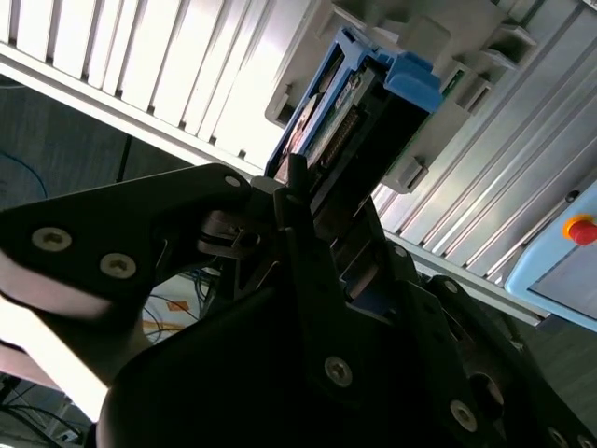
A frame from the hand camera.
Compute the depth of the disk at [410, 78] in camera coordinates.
about 4.5 inches

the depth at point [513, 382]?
about 3.7 inches

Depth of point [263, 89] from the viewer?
about 16.5 inches

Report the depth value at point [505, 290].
about 21.9 inches

